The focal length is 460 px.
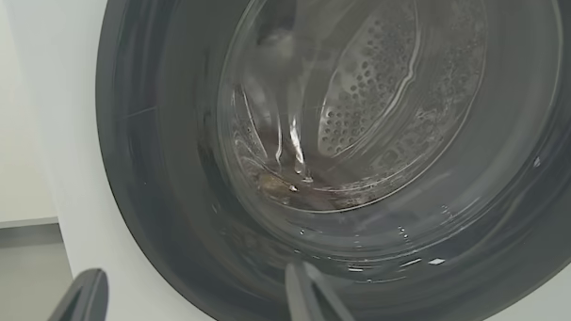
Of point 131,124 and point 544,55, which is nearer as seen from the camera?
point 131,124

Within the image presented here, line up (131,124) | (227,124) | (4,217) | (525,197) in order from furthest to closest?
1. (4,217)
2. (525,197)
3. (227,124)
4. (131,124)

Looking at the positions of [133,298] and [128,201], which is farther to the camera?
[133,298]

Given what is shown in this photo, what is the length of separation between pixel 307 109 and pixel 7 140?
808 mm

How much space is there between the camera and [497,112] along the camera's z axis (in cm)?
49.1

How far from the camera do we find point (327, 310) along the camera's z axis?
0.097 m

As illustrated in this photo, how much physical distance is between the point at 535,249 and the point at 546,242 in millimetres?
12

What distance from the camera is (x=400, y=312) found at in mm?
486

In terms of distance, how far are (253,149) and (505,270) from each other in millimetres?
276

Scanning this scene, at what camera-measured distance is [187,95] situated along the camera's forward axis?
374mm

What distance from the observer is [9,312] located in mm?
832

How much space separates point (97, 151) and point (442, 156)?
340 millimetres

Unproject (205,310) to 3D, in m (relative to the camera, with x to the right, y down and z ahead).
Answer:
(-0.075, 0.144, 0.430)

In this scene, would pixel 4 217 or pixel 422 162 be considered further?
pixel 4 217

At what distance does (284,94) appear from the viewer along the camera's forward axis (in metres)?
0.439

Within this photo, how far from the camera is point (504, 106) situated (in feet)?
1.597

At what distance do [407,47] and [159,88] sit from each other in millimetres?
227

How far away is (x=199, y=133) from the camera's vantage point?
39.3cm

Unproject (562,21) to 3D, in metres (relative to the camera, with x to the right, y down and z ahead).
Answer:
(0.218, -0.109, 0.438)

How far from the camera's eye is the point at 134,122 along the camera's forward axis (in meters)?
0.352

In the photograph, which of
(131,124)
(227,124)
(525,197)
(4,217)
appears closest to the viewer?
(131,124)

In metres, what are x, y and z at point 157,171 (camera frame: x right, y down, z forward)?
(-0.105, 0.009, 0.375)

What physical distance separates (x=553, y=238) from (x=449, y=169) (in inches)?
4.44
